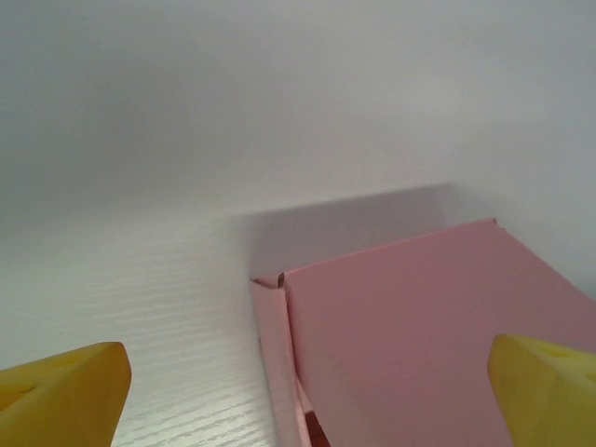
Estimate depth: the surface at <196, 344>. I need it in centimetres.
Its depth is about 18.2 centimetres.
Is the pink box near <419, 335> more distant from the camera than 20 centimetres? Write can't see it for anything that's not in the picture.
No.
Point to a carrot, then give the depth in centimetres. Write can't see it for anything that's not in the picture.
can't see it
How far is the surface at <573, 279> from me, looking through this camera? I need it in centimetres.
It's roughly 32.2 centimetres from the lens.
